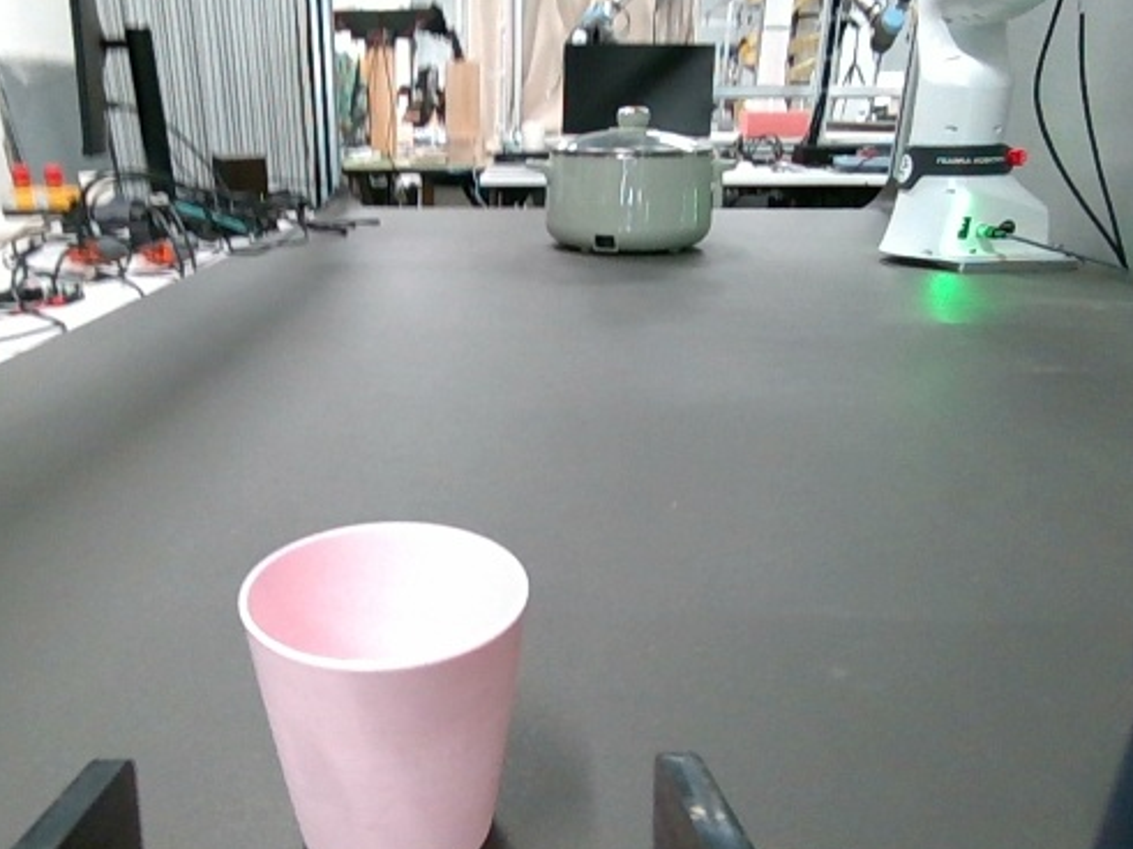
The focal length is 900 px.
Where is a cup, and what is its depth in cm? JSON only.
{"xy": [386, 702], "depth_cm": 20.9}
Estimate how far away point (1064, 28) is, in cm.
109.4
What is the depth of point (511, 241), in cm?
145.2
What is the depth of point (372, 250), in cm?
136.0
